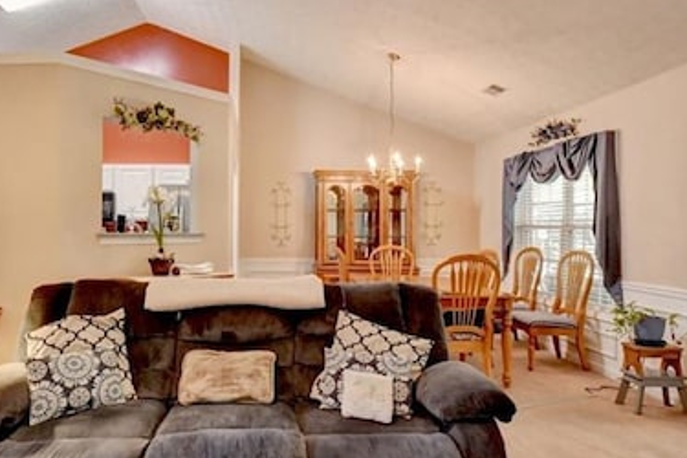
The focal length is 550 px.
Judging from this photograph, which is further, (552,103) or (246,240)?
(246,240)

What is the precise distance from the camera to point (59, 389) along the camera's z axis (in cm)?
218

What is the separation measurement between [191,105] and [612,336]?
4.06 meters

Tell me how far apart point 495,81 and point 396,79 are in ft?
3.33

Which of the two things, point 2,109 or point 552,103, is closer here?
point 2,109

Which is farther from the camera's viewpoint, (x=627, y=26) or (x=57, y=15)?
(x=57, y=15)

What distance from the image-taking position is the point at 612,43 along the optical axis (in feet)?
13.0

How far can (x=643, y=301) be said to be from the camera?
450cm

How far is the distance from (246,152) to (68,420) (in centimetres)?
467

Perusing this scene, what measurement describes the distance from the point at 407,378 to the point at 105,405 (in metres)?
1.34

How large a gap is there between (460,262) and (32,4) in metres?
4.59

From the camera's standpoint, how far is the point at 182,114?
4.65m

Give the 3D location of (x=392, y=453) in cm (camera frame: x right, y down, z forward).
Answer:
(17, 81, 203)

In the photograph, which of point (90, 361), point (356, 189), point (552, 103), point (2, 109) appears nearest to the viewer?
point (90, 361)

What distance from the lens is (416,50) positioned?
4.82 meters

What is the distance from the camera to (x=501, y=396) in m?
2.19

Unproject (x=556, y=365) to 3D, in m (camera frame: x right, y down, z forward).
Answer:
(1.85, 1.22, 5.20)

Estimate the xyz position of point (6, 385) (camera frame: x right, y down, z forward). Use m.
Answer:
(-1.38, 0.64, 2.05)

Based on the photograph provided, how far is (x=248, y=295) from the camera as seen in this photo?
2.64m

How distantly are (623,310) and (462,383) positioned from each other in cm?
252

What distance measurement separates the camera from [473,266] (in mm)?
4215

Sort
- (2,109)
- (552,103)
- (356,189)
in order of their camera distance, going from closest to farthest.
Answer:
(2,109) < (552,103) < (356,189)

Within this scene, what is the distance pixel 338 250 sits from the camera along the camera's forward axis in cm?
632
